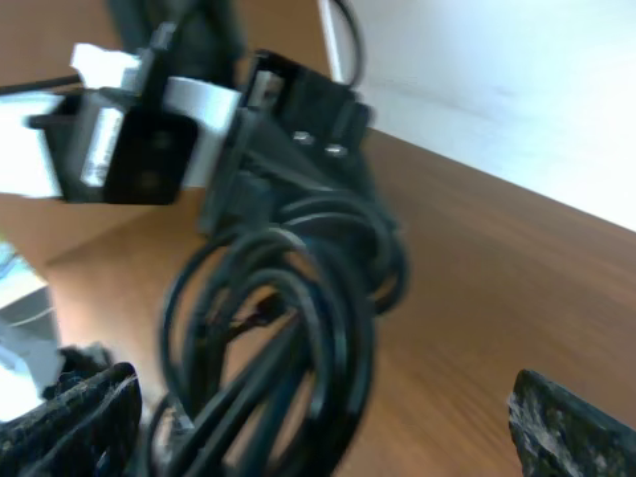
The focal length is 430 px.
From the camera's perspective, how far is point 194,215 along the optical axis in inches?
37.42

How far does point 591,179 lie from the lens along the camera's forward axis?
0.665 metres

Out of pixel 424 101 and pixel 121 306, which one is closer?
pixel 121 306

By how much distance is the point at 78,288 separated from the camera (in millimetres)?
831

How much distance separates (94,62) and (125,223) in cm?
87.6

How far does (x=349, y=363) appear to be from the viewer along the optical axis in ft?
0.341

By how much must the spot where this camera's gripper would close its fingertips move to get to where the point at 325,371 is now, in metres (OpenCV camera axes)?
(-0.001, -0.003, 0.007)

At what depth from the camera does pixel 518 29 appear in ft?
2.133

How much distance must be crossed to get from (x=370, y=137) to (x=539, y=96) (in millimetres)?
462

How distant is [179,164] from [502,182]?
0.753 metres

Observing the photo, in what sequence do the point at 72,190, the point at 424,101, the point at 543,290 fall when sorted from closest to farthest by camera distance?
the point at 72,190 → the point at 543,290 → the point at 424,101

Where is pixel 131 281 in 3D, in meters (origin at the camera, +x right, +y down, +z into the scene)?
(-0.347, 0.080, 0.811)

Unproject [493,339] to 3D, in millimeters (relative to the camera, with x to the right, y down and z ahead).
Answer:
(229, 132, 554)

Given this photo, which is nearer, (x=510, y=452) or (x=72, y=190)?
(x=72, y=190)

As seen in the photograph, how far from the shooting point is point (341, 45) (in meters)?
1.049

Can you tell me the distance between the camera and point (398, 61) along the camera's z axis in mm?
912

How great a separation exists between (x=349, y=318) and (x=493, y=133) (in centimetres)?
78.1

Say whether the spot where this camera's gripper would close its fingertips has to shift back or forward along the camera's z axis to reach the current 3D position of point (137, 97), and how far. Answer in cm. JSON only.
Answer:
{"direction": "forward", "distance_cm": 7.2}

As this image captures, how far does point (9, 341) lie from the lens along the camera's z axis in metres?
0.399

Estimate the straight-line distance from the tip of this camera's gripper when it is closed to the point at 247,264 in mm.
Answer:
63

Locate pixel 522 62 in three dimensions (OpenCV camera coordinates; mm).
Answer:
(326, -279, 670)

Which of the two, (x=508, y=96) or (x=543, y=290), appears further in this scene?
(x=508, y=96)

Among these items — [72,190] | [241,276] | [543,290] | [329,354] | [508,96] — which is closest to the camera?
[329,354]

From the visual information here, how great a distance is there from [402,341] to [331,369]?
503 millimetres

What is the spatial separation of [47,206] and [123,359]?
41.9 centimetres

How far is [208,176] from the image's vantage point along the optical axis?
22.5 cm

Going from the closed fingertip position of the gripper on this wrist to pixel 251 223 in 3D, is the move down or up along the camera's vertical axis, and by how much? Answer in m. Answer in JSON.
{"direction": "up", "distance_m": 0.041}
